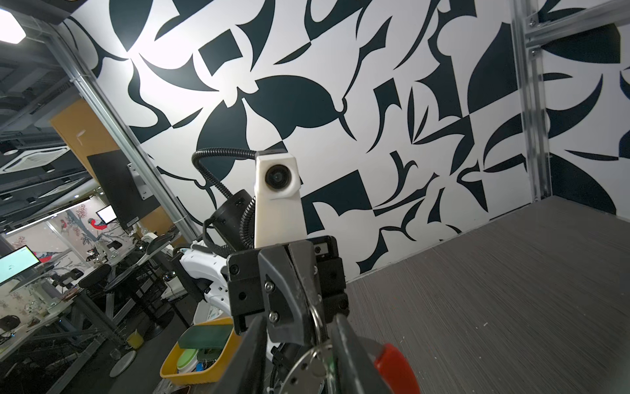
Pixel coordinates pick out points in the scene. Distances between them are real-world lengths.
the spot at x=292, y=150 to the spot at x=251, y=126 straight line: 13 centimeters.
estimated depth of the spot at x=38, y=16: 51 centimeters.
point-to-point distance the spot at x=38, y=16–the spot at x=164, y=113: 31 centimeters.
sensor-to-spot at x=251, y=126 distance: 61 centimeters.
the spot at x=370, y=35 to the spot at x=459, y=284 dist: 61 centimeters.
